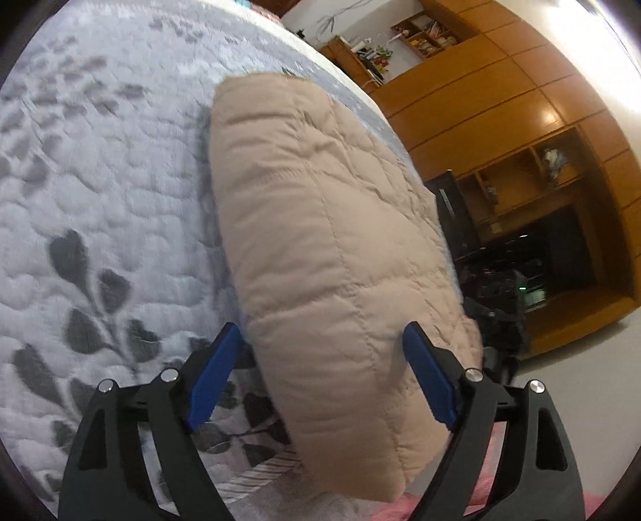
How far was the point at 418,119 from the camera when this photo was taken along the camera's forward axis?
151.9 centimetres

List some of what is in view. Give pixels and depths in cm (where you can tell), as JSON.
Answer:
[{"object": "grey leaf-patterned bed quilt", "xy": [100, 200]}, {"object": "tan quilted jacket", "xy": [320, 224], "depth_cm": 11.3}]

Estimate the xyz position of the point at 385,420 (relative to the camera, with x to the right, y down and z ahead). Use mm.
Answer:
(29, 71, 92)

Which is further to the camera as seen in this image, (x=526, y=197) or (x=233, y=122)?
(x=526, y=197)

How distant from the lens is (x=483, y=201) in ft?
4.769

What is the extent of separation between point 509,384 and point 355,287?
0.320 metres

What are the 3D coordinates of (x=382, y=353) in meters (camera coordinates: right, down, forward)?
(0.027, 0.039, 0.101)

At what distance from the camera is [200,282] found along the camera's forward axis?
11.1 centimetres

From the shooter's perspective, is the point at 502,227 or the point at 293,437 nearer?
the point at 293,437

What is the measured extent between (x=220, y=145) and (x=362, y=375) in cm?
14.3

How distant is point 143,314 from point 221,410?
0.057 meters

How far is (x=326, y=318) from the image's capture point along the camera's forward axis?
100 mm

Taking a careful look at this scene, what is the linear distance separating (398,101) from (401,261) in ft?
6.699

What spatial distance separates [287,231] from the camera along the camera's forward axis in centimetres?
10.9

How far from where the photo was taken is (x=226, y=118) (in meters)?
0.126

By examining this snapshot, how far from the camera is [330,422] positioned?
0.301 feet

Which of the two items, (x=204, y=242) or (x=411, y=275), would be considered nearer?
(x=204, y=242)

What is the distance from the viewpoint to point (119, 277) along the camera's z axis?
79 mm
